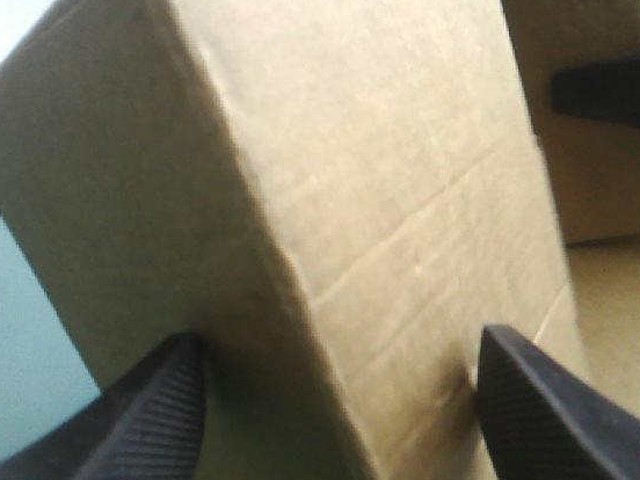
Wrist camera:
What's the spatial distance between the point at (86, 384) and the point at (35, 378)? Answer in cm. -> My estimate is 3.4 cm.
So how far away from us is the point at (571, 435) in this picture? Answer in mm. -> Depth: 77 mm.
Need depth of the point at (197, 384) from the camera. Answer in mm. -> Maybe 114 mm.
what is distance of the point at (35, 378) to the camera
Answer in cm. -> Approximately 41.7 cm.
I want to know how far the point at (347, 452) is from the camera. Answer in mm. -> 102 mm or so.
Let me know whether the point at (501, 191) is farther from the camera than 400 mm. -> no
